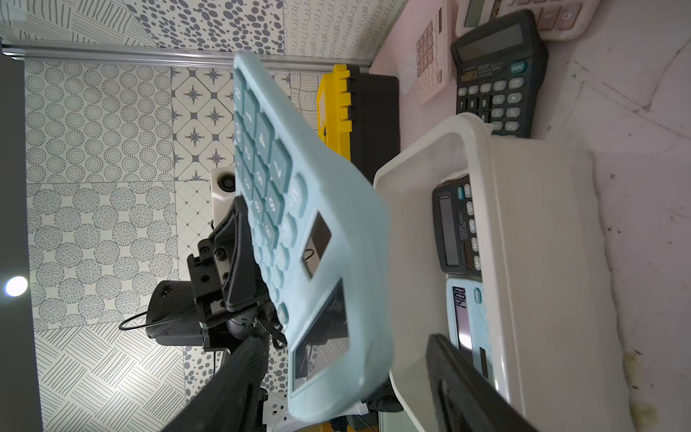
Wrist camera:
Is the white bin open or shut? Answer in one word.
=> Open
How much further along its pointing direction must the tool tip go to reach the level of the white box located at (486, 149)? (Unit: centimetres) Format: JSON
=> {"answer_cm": 10.3}
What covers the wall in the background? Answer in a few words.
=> Grey and white patterned tiles
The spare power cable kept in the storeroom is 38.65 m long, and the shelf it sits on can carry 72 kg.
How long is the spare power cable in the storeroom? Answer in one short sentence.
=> The spare power cable is 38.65 m long.
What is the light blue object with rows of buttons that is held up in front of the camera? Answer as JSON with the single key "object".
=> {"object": "calculator"}
